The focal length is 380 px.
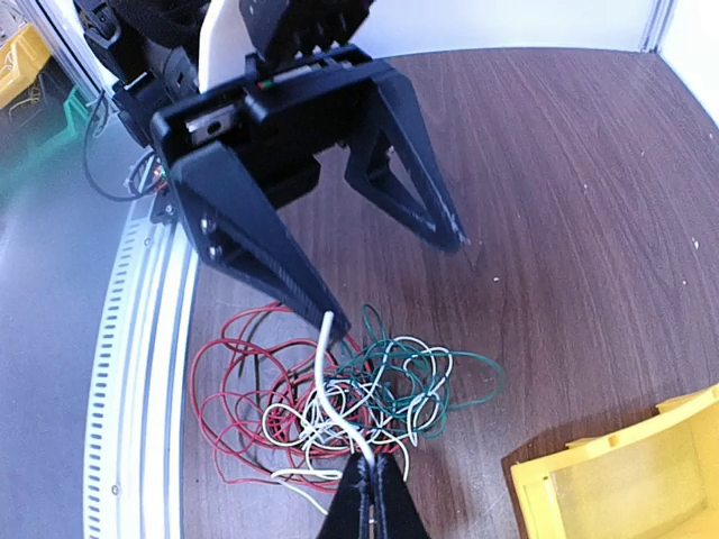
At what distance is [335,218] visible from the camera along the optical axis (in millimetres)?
372

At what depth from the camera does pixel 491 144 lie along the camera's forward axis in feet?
1.27

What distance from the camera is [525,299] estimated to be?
11.99 inches

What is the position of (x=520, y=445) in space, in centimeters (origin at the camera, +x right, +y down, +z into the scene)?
(11.8, 13.5, 25.2)

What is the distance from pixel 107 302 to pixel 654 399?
21.97 inches

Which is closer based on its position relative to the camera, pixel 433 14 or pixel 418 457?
pixel 418 457

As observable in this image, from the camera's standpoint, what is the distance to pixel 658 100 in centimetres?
39.3

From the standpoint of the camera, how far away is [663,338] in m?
0.26

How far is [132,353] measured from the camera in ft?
1.10

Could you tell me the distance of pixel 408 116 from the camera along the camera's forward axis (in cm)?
14.8

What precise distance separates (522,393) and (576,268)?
124 millimetres

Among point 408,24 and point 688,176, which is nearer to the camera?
point 688,176

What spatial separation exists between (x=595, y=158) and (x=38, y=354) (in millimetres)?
711

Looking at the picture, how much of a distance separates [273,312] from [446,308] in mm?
152

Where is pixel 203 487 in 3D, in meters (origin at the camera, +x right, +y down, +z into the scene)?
(-0.137, 0.188, 0.267)

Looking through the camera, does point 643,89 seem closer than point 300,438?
No

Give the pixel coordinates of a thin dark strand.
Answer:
[248,336]

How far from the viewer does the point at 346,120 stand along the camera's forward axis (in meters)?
0.17
